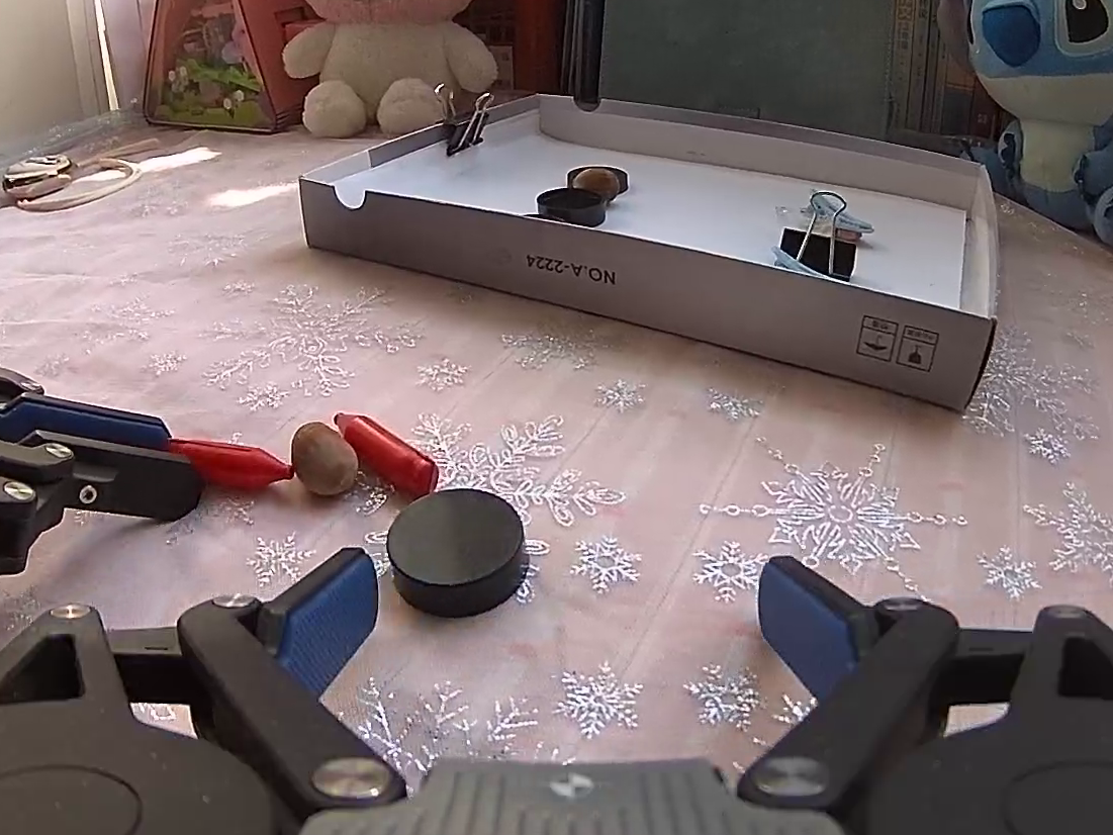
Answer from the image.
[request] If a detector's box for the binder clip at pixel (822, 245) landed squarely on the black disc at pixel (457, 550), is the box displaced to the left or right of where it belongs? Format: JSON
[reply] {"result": "left"}
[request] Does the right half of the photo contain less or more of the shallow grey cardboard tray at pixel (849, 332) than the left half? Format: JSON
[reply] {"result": "more"}
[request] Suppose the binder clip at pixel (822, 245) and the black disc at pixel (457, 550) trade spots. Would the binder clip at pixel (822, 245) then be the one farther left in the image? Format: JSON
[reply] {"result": "yes"}
